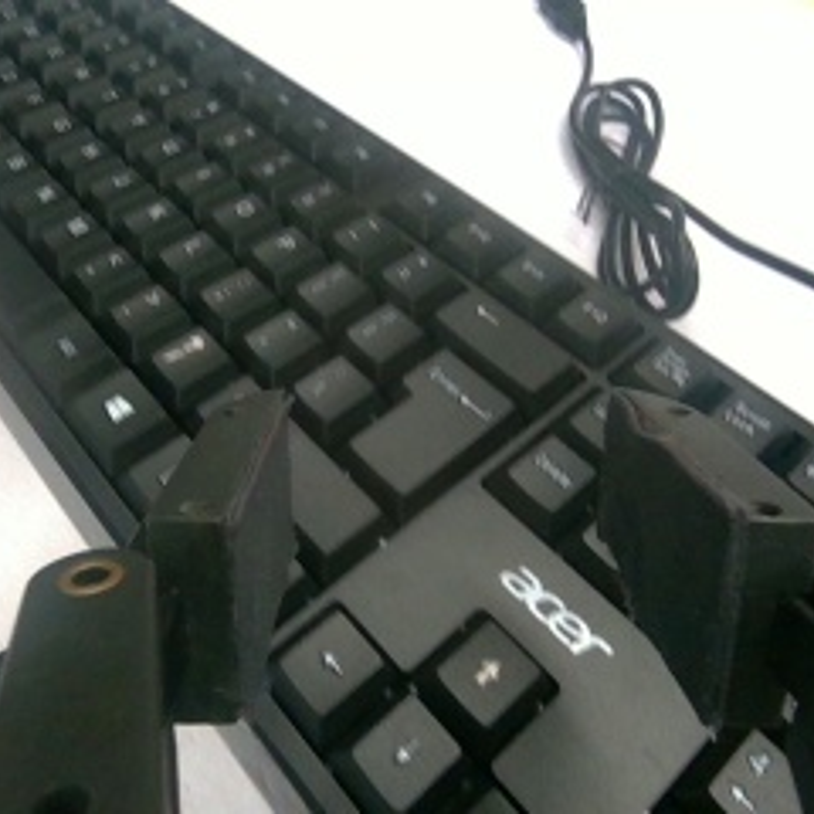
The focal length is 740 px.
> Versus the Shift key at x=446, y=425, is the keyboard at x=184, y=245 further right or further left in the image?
Left
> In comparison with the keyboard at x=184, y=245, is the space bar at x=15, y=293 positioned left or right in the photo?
Left
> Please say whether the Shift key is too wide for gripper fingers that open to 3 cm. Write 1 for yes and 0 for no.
0
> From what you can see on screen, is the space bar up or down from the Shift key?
Up
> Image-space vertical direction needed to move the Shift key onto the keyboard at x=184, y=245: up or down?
Up
